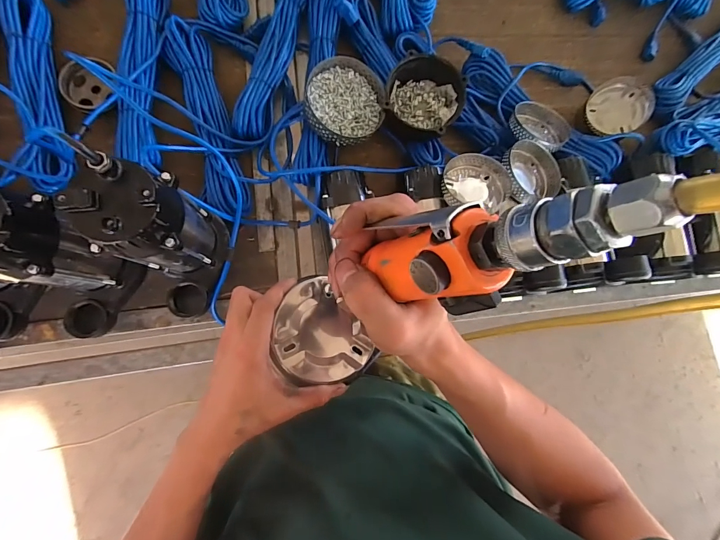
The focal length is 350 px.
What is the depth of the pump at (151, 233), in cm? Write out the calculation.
Opposite edges: (54, 196), (212, 295)
Physical span ≈ 23.0 cm
Span in pixels = √((212 − 54)² + (295 − 196)²) = 186 px
Distance from the camera = focal length × physical span ÷ span in pixels = 350 × 23.0 ÷ 186 = 43.3 cm
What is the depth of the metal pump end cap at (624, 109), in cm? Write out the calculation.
Opposite edges: (584, 106), (654, 106)
Physical span ≈ 13.5 cm
Span in pixels = 654 − 584 = 70 px
Distance from the camera = focal length × physical span ÷ span in pixels = 350 × 13.5 ÷ 70 = 67.5 cm
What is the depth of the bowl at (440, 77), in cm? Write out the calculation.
Opposite edges: (425, 54), (425, 140)
Physical span ≈ 14.6 cm
Span in pixels = 140 − 54 = 86 px
Distance from the camera = focal length × physical span ÷ span in pixels = 350 × 14.6 ÷ 86 = 59.4 cm
